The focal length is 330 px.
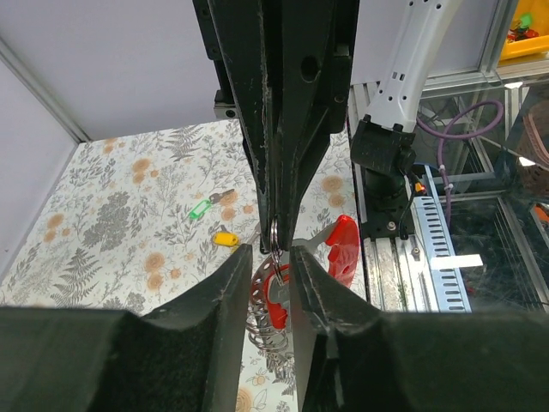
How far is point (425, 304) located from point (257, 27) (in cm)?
44.5

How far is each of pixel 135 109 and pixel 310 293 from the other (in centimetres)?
89.9

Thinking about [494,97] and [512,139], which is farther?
[494,97]

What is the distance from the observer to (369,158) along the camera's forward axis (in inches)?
18.90

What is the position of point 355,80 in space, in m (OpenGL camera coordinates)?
(0.184, 0.304, -0.774)

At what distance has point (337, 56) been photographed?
0.155 m

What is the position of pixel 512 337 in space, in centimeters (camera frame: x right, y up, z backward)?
(2.3, -1.2, -3.2)

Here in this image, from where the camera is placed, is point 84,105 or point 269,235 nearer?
point 269,235

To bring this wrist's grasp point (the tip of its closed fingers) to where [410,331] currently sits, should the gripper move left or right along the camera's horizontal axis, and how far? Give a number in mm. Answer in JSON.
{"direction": "right", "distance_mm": 17}

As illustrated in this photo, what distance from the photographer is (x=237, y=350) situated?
0.094 m

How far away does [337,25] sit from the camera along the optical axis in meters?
0.149

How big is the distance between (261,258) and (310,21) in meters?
0.468

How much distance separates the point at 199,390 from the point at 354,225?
15.1cm

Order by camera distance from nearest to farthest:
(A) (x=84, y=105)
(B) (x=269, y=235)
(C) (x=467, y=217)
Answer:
(B) (x=269, y=235) < (C) (x=467, y=217) < (A) (x=84, y=105)

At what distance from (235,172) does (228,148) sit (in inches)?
3.18

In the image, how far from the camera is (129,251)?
0.633m

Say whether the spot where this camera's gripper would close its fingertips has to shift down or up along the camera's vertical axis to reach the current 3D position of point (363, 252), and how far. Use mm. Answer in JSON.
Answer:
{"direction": "down", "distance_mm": 48}

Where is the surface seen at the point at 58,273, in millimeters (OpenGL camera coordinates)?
(-423, -122, -641)

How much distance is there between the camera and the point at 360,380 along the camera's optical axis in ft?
0.134

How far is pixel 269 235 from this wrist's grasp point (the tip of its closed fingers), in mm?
8

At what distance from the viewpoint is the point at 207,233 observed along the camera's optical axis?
61.7cm

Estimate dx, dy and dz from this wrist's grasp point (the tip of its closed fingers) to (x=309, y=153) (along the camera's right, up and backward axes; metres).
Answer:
(0.021, 0.050, -0.032)

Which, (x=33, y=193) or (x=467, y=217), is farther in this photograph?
(x=33, y=193)

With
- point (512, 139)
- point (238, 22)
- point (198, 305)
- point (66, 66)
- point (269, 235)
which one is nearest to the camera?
point (198, 305)

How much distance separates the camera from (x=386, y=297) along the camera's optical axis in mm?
479

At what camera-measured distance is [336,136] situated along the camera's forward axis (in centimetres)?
69.3

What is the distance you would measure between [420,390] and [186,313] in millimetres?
56
